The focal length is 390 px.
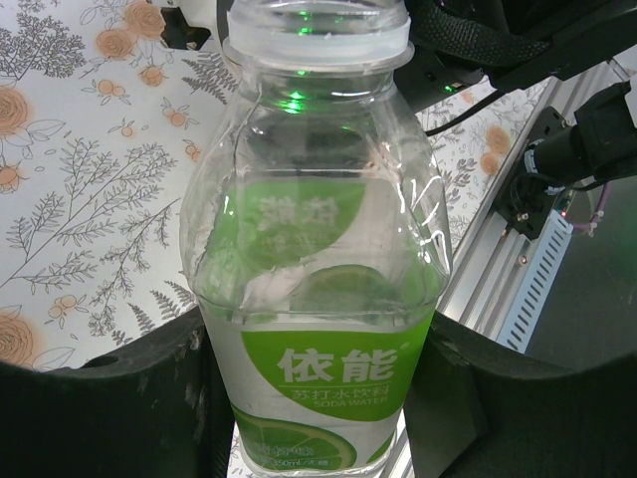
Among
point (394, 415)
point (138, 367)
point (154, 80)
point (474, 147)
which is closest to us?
point (138, 367)

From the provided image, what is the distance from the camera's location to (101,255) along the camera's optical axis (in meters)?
0.293

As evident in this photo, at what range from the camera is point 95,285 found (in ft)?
0.941

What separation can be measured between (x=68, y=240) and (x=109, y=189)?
4.9 cm

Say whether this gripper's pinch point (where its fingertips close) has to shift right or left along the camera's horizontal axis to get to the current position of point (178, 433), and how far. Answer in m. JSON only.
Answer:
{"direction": "left", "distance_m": 0.029}

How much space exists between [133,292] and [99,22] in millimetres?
234

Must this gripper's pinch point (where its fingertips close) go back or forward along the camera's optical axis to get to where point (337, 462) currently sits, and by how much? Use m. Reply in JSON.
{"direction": "back", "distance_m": 0.036}

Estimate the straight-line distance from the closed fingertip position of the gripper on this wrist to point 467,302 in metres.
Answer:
0.312

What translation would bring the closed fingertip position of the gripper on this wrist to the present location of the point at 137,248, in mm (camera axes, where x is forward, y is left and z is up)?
(154, 140, 12)

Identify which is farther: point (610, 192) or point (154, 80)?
point (610, 192)

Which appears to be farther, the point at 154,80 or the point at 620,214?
the point at 620,214

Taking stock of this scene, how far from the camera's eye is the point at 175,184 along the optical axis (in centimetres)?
32.6

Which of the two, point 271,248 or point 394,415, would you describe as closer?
point 271,248

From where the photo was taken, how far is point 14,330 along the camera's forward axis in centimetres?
26.3

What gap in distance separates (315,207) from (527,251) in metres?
0.465

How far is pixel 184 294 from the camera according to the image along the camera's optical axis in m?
0.309

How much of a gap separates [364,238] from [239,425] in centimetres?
7.0

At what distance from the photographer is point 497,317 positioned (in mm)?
423

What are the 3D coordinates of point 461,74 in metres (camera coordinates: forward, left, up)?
(0.178, -0.067, 0.076)

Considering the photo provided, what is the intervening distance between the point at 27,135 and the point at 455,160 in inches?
16.25

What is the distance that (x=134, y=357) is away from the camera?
7.8 centimetres

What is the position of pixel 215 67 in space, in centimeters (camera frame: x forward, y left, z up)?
(36.3, 9.3, 16.2)

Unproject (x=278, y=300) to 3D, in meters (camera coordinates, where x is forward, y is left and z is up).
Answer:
(0.075, 0.007, -0.012)

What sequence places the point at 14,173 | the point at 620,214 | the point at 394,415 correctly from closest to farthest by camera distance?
the point at 394,415, the point at 14,173, the point at 620,214

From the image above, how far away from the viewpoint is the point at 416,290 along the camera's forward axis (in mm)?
78

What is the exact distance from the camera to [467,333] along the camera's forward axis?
0.092 m

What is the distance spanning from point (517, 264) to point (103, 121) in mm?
447
